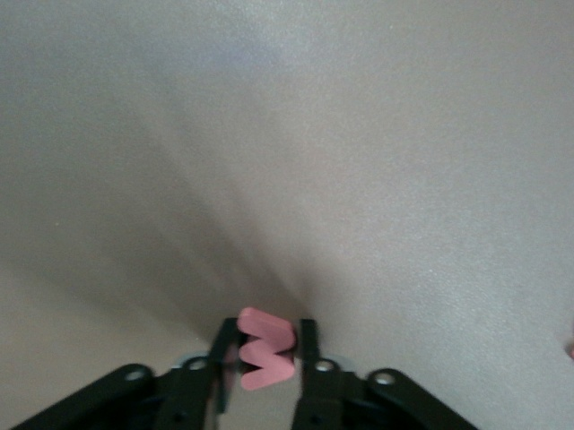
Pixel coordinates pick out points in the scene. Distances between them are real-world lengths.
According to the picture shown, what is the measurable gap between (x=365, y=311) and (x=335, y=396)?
0.196 feet

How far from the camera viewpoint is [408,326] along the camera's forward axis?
0.504ft

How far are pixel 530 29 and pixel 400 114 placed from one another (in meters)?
0.057

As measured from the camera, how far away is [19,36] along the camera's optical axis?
13.8cm

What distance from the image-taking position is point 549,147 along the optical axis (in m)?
0.139

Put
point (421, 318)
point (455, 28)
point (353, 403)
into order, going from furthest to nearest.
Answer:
point (421, 318) → point (455, 28) → point (353, 403)

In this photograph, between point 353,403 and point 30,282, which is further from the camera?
point 30,282

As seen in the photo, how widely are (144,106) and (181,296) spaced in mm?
82

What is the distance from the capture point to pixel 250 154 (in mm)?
143

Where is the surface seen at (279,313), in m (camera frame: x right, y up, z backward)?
(-0.005, -0.042, -0.154)

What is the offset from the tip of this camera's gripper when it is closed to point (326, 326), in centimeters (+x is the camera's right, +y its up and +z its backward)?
(2.6, 1.4, 1.0)

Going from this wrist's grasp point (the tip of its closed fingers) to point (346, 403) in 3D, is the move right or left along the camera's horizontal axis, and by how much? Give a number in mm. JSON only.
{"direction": "right", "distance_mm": 28}

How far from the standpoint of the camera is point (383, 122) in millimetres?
139

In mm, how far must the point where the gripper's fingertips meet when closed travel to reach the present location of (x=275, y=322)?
24

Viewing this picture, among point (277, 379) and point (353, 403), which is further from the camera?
point (277, 379)

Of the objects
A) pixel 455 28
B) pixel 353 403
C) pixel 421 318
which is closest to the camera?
pixel 353 403

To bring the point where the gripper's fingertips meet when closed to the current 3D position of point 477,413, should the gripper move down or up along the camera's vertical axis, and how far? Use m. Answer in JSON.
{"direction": "down", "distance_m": 0.028}

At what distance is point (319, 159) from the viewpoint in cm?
14.3

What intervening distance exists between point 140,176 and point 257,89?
0.061 meters

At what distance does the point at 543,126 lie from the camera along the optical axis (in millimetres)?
137

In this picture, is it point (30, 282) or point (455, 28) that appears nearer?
point (455, 28)

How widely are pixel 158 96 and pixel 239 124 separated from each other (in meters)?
0.035

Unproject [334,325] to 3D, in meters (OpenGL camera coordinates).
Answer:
(0.020, -0.048, -0.154)

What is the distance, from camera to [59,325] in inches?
6.22

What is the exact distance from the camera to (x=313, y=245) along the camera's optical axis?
0.149 m

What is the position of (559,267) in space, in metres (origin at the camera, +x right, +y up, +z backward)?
(0.115, -0.021, -0.147)

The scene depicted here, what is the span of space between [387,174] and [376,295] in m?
0.053
